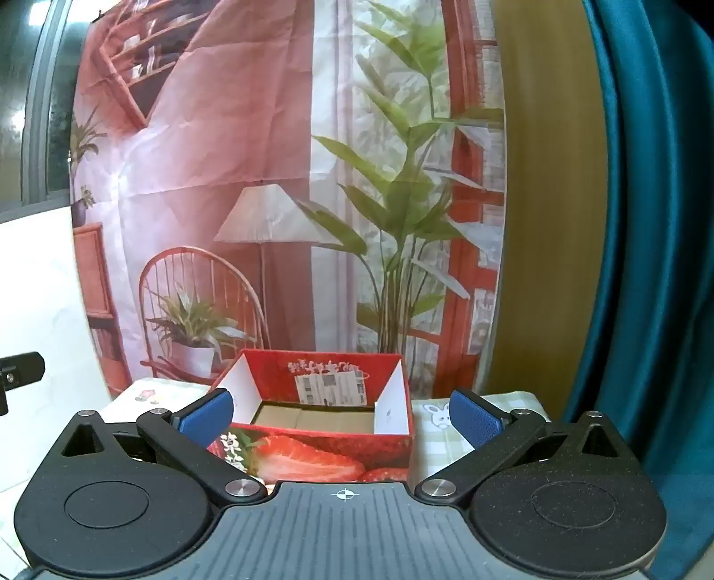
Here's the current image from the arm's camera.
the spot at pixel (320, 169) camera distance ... 61.2 cm
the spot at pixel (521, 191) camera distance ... 58.1 cm
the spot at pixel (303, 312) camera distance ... 73.4 cm
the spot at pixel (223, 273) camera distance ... 71.7 cm
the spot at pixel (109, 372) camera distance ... 95.3 cm
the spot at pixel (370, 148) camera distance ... 58.7 cm
